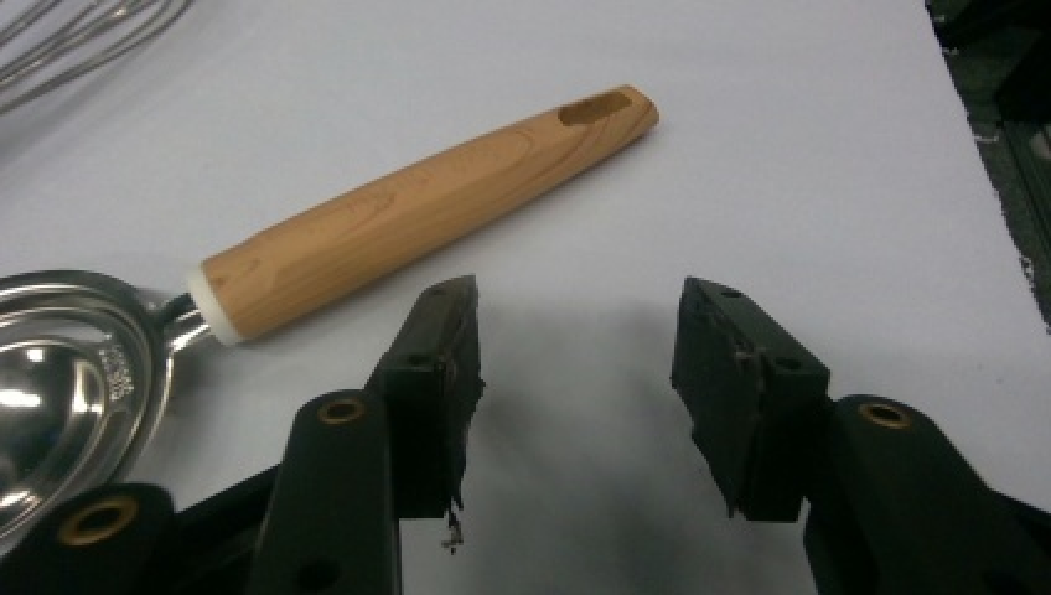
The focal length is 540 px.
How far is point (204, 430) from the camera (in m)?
0.118
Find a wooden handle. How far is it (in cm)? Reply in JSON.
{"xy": [422, 211], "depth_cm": 13.0}
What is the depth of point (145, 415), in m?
0.109
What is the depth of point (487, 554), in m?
0.105
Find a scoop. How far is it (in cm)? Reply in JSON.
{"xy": [75, 383], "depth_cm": 11.4}
